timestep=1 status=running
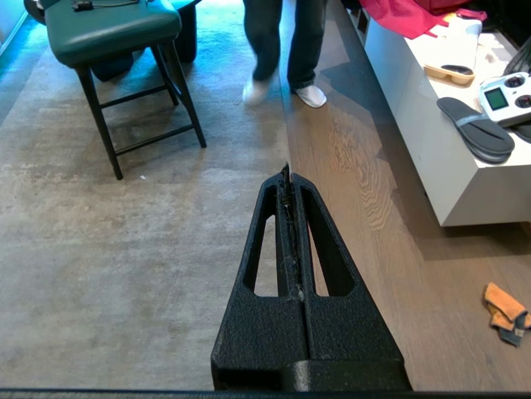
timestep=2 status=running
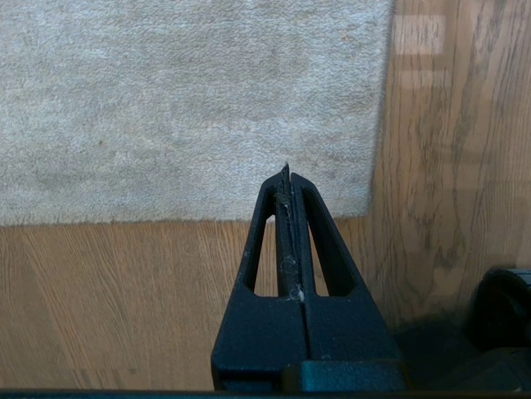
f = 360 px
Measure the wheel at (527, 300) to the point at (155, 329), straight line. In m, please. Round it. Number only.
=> 0.52
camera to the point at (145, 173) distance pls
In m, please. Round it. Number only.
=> 0.46
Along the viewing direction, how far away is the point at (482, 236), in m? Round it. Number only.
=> 0.50
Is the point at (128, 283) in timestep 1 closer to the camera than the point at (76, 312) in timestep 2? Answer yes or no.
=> no
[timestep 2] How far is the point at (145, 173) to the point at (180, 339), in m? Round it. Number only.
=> 0.29
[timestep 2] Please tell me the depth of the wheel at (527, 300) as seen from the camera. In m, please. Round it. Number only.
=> 0.44
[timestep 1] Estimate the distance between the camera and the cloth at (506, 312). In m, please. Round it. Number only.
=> 1.12
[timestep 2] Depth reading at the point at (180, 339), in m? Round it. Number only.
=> 0.58
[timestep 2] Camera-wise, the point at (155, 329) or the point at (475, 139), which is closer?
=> point at (475, 139)
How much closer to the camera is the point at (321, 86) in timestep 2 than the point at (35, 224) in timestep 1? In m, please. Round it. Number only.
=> 1.00
